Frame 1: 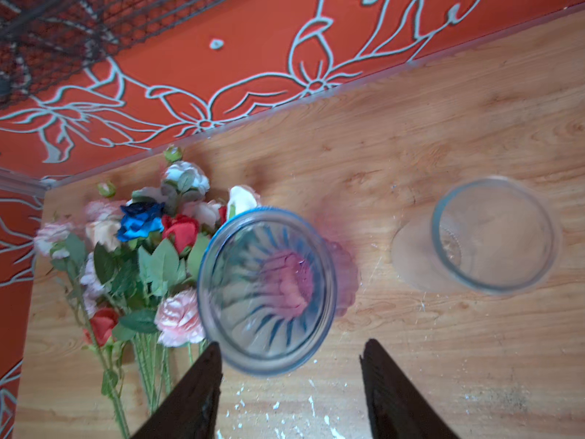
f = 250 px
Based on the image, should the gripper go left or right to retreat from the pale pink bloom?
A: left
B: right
B
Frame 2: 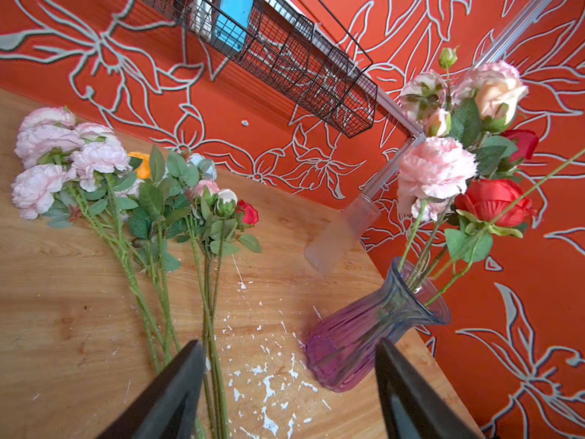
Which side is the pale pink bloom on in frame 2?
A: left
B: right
A
